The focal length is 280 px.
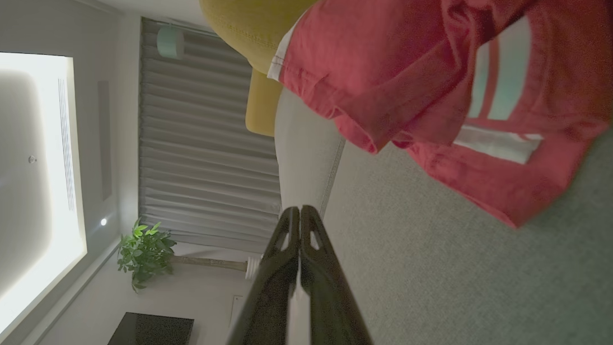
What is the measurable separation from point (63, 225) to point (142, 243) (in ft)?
2.86

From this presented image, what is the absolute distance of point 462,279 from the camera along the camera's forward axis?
0.16 meters

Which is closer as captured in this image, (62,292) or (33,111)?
(33,111)

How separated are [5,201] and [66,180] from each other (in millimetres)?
643

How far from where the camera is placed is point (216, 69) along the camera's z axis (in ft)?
11.73

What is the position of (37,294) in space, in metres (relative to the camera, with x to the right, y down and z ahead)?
(-2.549, 1.152, 2.353)

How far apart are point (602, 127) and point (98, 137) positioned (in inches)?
158.98

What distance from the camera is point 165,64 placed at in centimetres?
349.2

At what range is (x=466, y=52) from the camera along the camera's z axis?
0.12m

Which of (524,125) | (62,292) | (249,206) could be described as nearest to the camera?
(524,125)

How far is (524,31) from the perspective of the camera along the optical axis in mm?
104

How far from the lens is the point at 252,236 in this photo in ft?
14.29

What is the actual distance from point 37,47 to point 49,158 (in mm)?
921

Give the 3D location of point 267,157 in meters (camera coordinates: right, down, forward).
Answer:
(-0.560, -0.210, 3.994)

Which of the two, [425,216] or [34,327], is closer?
[425,216]

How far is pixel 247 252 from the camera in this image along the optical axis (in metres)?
4.39

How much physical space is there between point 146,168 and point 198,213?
976 millimetres

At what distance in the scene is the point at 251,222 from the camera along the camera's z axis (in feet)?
14.03

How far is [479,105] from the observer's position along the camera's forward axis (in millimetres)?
117

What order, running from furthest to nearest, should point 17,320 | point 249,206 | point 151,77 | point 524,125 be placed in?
point 249,206 → point 151,77 → point 17,320 → point 524,125

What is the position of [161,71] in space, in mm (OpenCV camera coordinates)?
(-1842, -1275, 3514)

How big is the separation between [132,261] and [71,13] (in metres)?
2.69

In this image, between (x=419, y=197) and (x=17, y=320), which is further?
(x=17, y=320)
